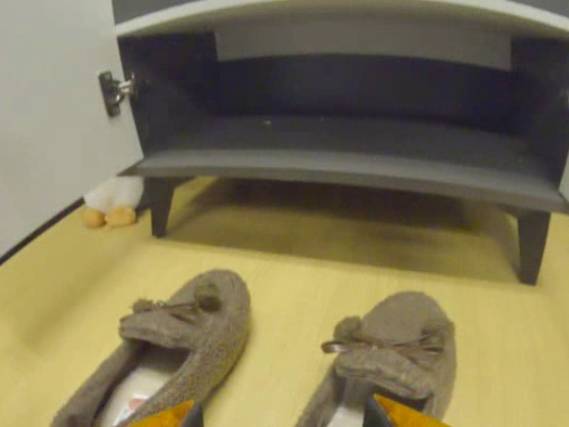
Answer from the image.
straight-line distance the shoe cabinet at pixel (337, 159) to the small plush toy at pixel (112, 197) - 37.5 cm.
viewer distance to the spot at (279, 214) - 50.6 cm.
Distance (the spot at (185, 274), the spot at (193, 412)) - 29.1 cm.
